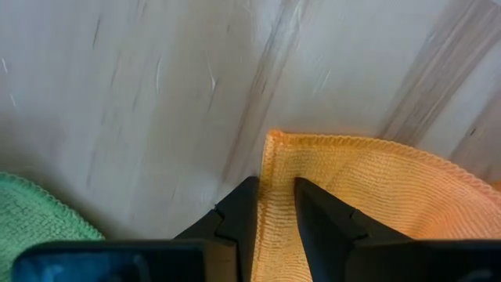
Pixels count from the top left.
- Tapping the soft yellow microfiber towel seen at [408, 188] on its left edge sends it which way, away from the centre or toward the centre of the image?
- away from the centre
- Of the left or right border of the picture, which does the soft yellow microfiber towel seen at [408, 188] sit away from?
- left
